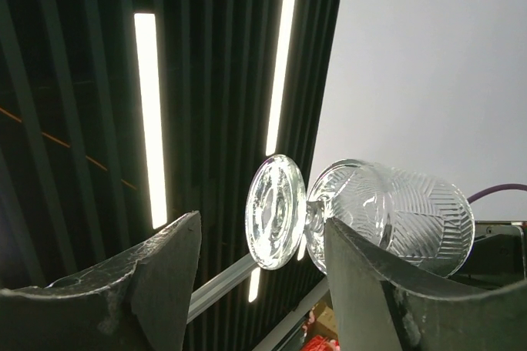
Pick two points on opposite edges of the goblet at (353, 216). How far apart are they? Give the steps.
Physical size ≈ 12.0 cm
Opposite edges: (246, 210), (473, 224)
Apparent size = sqrt((473 - 246)^2 + (224 - 210)^2) = 227 px
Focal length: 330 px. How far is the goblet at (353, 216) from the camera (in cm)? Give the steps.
Depth = focal length * physical size / apparent size = 330 * 12.0 / 227 = 17.4 cm
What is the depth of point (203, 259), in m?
2.829
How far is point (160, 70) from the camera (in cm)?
168.2
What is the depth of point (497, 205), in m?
0.573
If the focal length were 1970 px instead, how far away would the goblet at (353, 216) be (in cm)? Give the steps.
Depth = focal length * physical size / apparent size = 1970 * 12.0 / 227 = 104.1 cm
